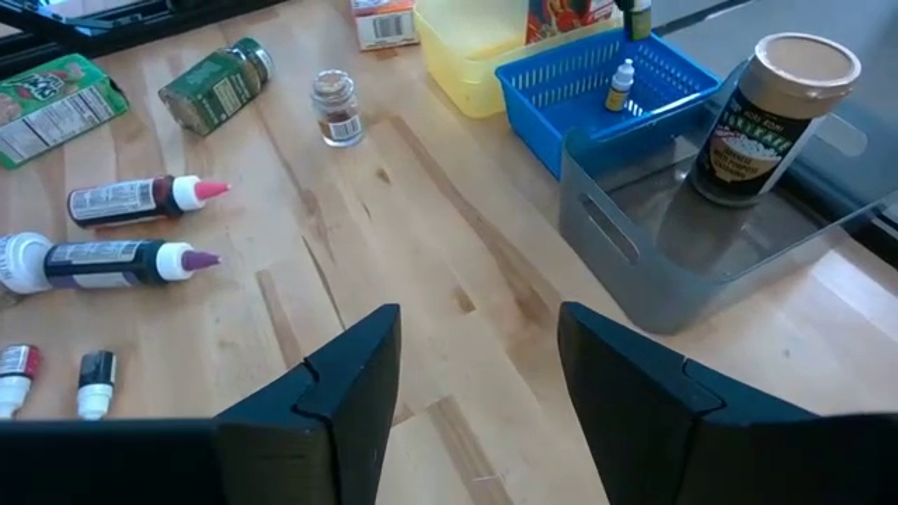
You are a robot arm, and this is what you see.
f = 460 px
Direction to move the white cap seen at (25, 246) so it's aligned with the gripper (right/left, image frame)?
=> Right.
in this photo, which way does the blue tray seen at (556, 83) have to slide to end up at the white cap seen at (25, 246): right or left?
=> Left.
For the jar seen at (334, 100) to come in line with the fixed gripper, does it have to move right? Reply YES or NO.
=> YES.
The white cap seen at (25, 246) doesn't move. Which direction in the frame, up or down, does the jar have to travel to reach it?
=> Down.
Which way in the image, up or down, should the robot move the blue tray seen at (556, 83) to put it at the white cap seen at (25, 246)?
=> Down.
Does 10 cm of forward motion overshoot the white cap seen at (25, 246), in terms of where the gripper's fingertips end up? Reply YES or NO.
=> NO.
